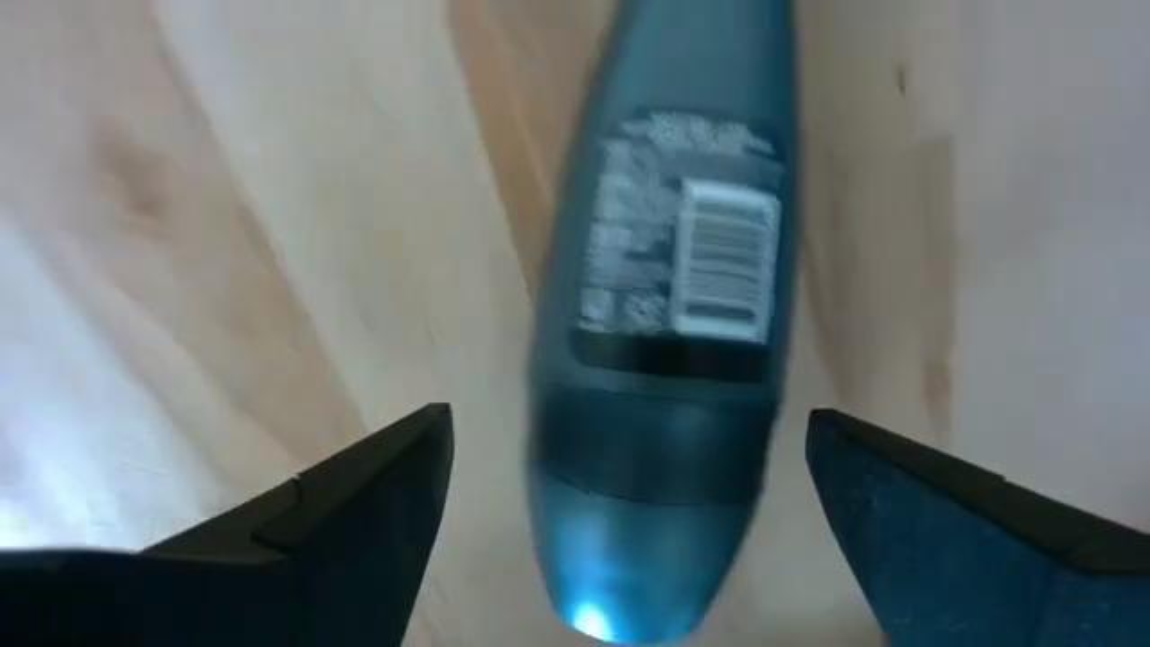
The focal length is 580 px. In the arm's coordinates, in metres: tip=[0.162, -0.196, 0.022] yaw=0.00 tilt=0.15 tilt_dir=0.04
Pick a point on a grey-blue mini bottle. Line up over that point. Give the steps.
Grey-blue mini bottle: pixel (669, 308)
Spot straight below the gripper: (633, 431)
Error right in the picture ≈ 0.003 m
Error up in the picture ≈ 0.027 m
Picture right, in the arm's axes = (cos(yaw), sin(yaw)) = (cos(0.00), sin(0.00)) = (1.000, 0.000)
Picture up, in the arm's axes = (-sin(yaw), cos(yaw)) = (0.000, 1.000)
Move = error right × picture right + error up × picture up = 0.003 × (1.000, 0.000) + 0.027 × (0.000, 1.000) = (0.003, 0.027) m
Target = tip + move = (0.162, -0.196) + (0.003, 0.027) = (0.165, -0.169) m
Distance to move = √(0.003² + 0.027²) = 0.027 m
Lined up to begin with (within 0.02 m)? 0.027 ≥ 0.02, so no
